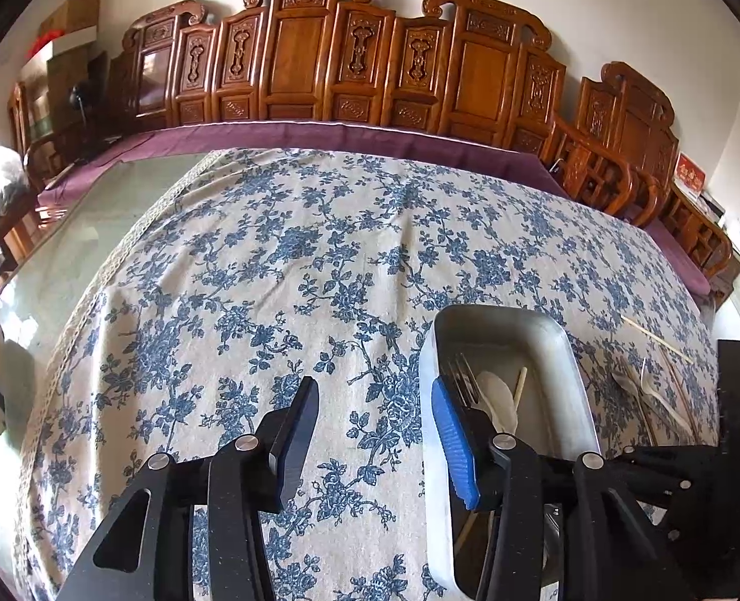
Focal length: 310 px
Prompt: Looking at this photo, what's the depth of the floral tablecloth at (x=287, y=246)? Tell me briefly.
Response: From the lens, the floral tablecloth at (x=287, y=246) is about 13.1in away.

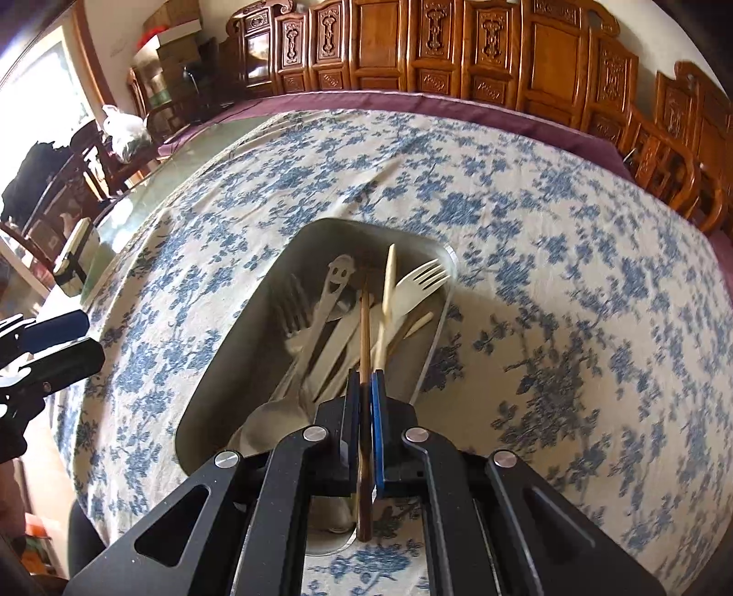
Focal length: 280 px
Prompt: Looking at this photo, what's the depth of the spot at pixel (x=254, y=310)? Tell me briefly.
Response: From the lens, the spot at pixel (x=254, y=310) is about 7.1in away.

